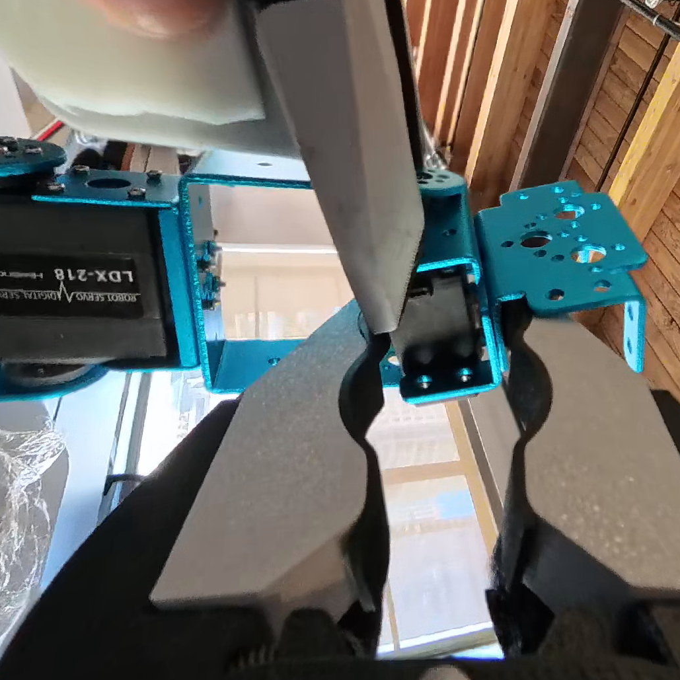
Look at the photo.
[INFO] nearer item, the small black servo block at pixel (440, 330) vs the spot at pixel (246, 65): The spot at pixel (246, 65).
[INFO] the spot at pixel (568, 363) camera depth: 94 millimetres.
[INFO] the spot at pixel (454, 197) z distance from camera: 124 millimetres.
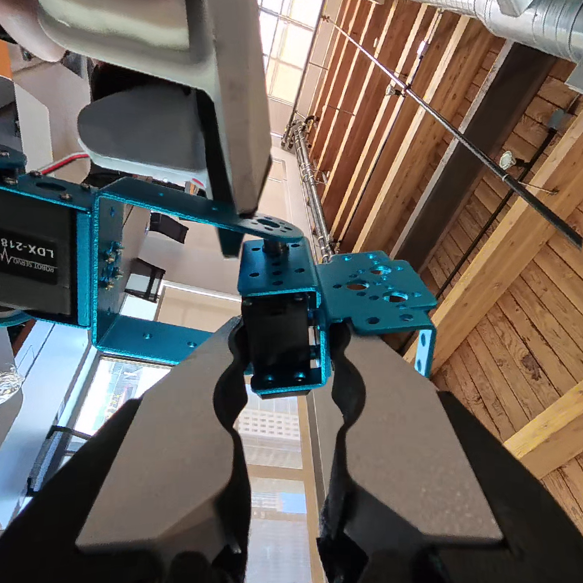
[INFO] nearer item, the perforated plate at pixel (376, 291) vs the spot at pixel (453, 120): The perforated plate at pixel (376, 291).
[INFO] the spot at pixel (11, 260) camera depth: 125 millimetres.
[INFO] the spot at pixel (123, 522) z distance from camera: 61 millimetres.
